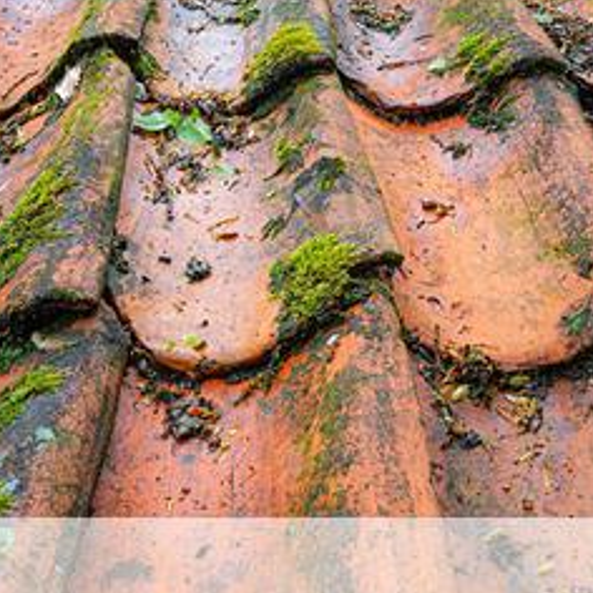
<question>Estimate depth: the moss patch on tile seen at (315, 282). I need it in cm. Number only.</question>
<answer>72.3</answer>
<question>Could you estimate how far the surface at (177, 327) is from the camera (cm)? Number only.</question>
<answer>74.5</answer>
<question>How far into the scene is the surface at (59, 410), counting from the camera (cm)? Number only.</question>
<answer>63.1</answer>
<question>Camera distance of the surface at (86, 285) (cm)? Number only.</question>
<answer>70.7</answer>
<question>Determine the distance from the surface at (86, 285) to the moss patch on tile seen at (315, 282). I need it in cm. Number only.</question>
<answer>16.7</answer>
<question>Tell me the distance between the surface at (59, 410) and the surface at (177, 327). I need it in cm. Number only.</question>
<answer>13.6</answer>
